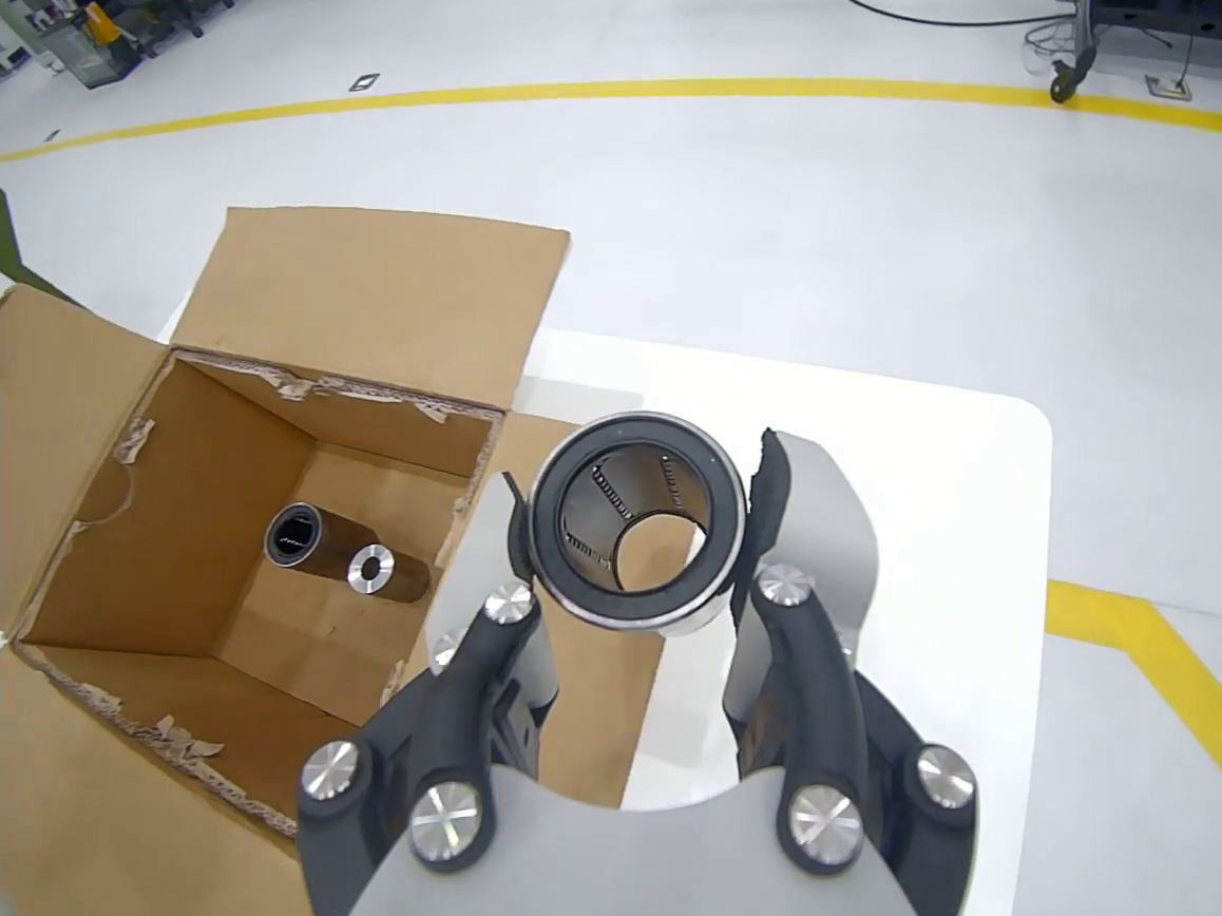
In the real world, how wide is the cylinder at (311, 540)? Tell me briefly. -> 6.4 centimeters wide.
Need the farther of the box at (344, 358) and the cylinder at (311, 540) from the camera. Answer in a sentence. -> It would be the cylinder.
